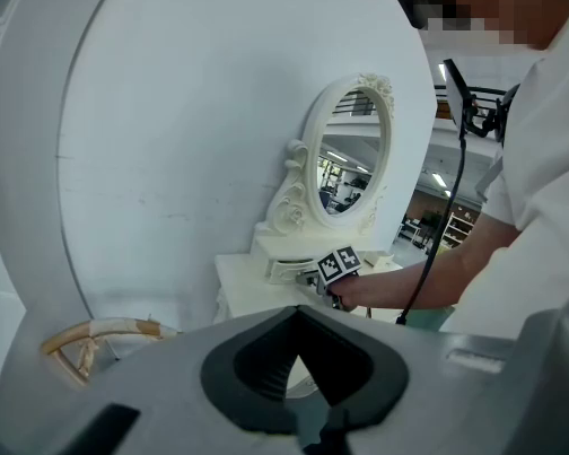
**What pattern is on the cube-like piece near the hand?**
It has black-and-white square marker patterns.

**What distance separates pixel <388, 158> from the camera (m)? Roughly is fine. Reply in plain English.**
The image puts pixel <388, 158> at a depth of 0.84 m.

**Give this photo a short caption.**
Reaching for a drawer on a white vanity with an oval mirror.

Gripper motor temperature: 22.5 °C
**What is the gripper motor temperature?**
The gripper motor temperature is 22.5 °C.

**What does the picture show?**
A person in a white shirt reaches toward a small drawer on an ornate white dressing table with an oval mirror, holding a device with black-and-white markers.

